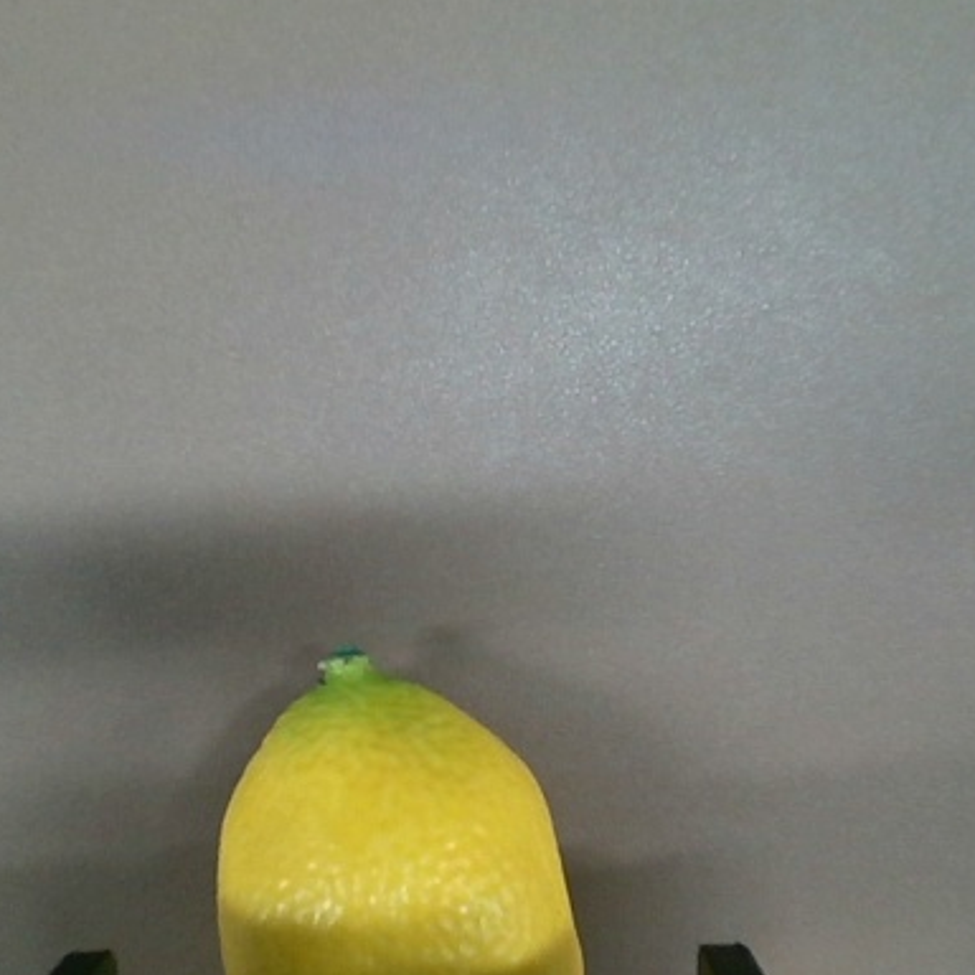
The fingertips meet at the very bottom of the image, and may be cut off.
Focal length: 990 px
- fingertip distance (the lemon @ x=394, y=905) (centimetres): 2.3
